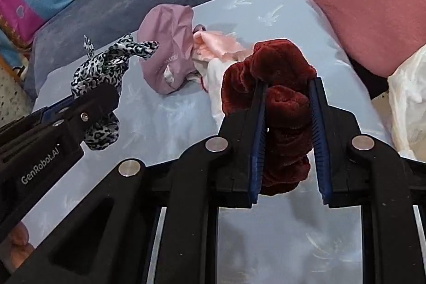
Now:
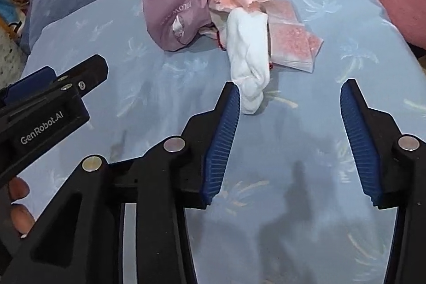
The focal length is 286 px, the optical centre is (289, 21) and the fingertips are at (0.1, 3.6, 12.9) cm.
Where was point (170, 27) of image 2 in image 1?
[162, 75]
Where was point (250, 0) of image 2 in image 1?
[223, 52]
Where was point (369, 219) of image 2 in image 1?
[323, 220]
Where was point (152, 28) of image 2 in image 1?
[147, 76]
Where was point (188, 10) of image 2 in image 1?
[176, 61]
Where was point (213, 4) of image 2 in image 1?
[196, 55]
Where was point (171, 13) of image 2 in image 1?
[162, 63]
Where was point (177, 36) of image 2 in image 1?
[168, 82]
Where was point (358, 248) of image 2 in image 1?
[314, 245]
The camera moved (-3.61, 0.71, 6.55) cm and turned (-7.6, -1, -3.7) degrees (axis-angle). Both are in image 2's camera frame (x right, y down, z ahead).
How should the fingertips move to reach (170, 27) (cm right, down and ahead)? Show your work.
In image 1: (162, 75)
Lens distortion: too large to triangulate
Depth ≈ 30.2 cm
Right of the camera ≈ -13.4 cm
Down from the camera ≈ 0.7 cm
Offset = (right, down, depth) − fingertips = (-13.4, 0.7, 30.2) − (0.1, 3.6, 12.9) = (-13.5, -2.9, 17.3) cm
Between the fingers? no
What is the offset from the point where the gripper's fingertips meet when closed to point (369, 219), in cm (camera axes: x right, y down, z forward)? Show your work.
In image 1: (323, 220)
Lens distortion: too large to triangulate
Depth ≈ 16.9 cm
Right of the camera ≈ 5.9 cm
Down from the camera ≈ 14.6 cm
Offset = (right, down, depth) − fingertips = (5.9, 14.6, 16.9) − (0.1, 3.6, 12.9) = (5.8, 11.0, 4.0) cm
Between the fingers? no
